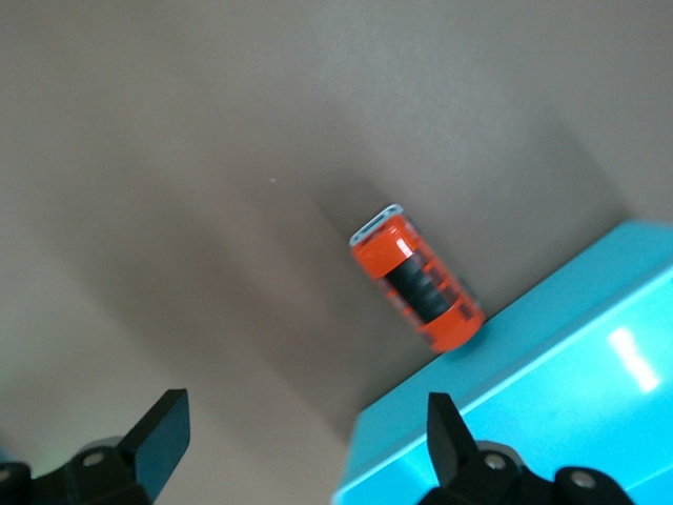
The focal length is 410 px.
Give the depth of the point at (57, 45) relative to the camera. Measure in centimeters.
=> 33.8 centimeters
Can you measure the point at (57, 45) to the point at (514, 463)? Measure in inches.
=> 17.0 inches
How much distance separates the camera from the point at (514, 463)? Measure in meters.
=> 0.105 meters
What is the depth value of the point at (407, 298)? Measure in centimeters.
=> 30.2 centimeters
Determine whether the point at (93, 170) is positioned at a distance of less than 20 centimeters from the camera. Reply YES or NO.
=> NO
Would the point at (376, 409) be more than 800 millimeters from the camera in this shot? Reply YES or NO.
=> NO
